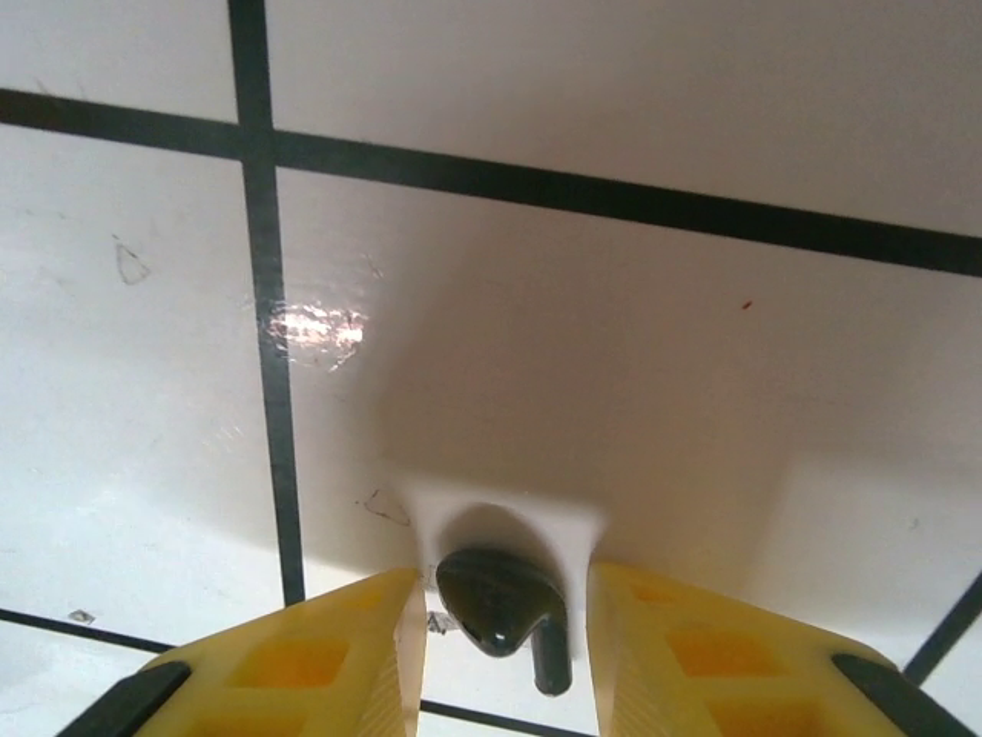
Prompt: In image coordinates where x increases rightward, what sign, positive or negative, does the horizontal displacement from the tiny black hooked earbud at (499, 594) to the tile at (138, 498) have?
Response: negative

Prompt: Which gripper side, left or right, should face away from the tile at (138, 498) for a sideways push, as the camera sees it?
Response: right

